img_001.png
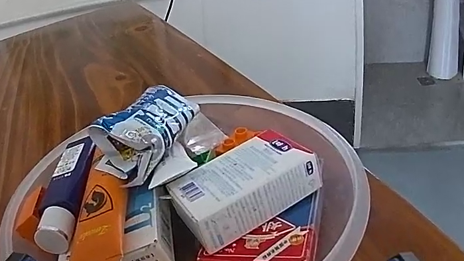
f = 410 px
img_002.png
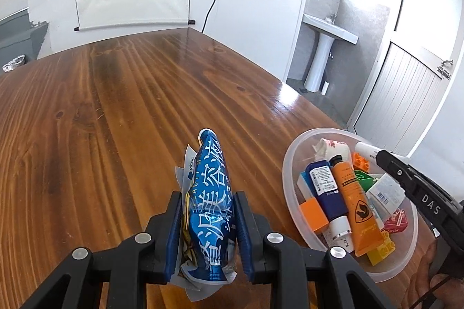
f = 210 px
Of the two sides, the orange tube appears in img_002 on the right.
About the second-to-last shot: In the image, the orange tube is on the left.
